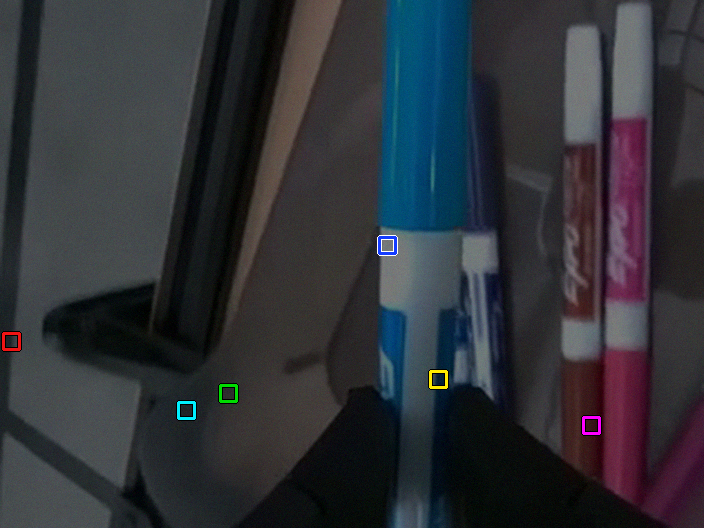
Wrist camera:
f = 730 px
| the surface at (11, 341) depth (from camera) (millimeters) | 1728 |
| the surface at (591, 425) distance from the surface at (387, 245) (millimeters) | 136 |
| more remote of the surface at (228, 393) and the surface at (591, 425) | surface at (228, 393) |
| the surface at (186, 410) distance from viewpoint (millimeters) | 232 |
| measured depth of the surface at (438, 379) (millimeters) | 96 |
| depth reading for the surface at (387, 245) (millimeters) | 97 |
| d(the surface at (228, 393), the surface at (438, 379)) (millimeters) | 160 |
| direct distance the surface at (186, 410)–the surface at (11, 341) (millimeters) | 1685 |
